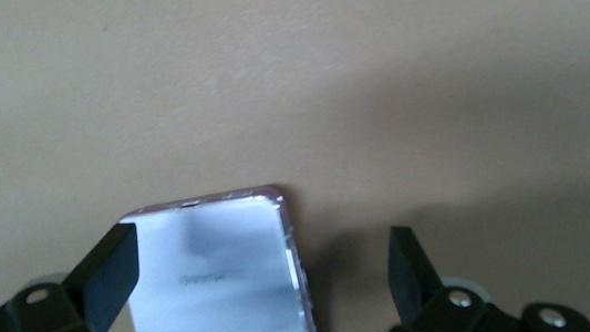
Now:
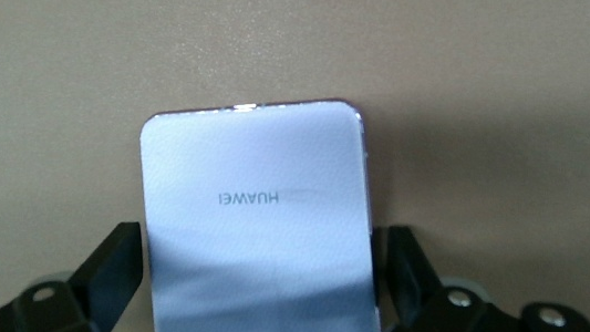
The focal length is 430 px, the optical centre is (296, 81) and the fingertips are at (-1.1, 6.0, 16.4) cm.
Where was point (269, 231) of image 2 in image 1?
[220, 304]
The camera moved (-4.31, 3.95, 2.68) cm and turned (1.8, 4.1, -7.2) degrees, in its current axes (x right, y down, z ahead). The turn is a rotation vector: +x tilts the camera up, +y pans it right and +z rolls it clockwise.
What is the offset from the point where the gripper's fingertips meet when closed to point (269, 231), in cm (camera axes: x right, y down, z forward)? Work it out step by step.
Match in image 1: (220, 304)
Lens distortion: small
With the camera's turn undone = (220, 304) rotated by (-1.8, -4.1, 7.2) degrees = (157, 312)
Parallax in x = 157 - 269 = -112 px
Pixels from centre = 157 - 296 = -139 px
Depth = (focal length * move right - pixels from centre * move ahead) / parallax = (430 * (-4.31) - (-139) * 2.68) / (-112) = (-1853.3 - (-372.52)) / (-112) = -1480.78 / (-112) = 13.2 cm
Right of the camera = (x - centre x) * depth / focal length = (269 - 296) * 13.2 / 430 = -0.8 cm
Down from the camera = (y - centre y) * depth / focal length = (231 - 81) * 13.2 / 430 = 4.6 cm
From the fingertips = (right, down, depth) - fingertips = (-0.8, 4.6, 13.2) - (-1.1, 6.0, 16.4) = (0.3, -1.4, -3.2) cm
Between the fingers? maybe
